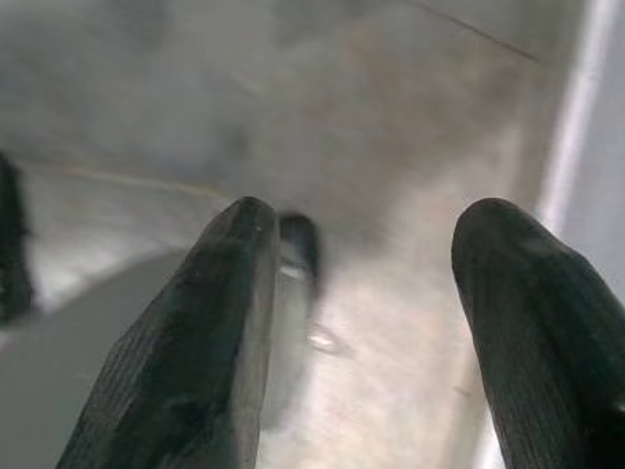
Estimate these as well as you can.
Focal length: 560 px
Operator: Need to know the nearer one: the surface at (152,230) or the surface at (510,226).
Robot: The surface at (510,226) sits closer.
Operator: Find which of the surface at (161,28) and the surface at (263,212) lies farther from the camera.
Robot: The surface at (161,28) is the farther one.
Operator: distance the surface at (152,230) and the surface at (510,226)
Report lengths in cm.
Robot: About 56.1cm apart.
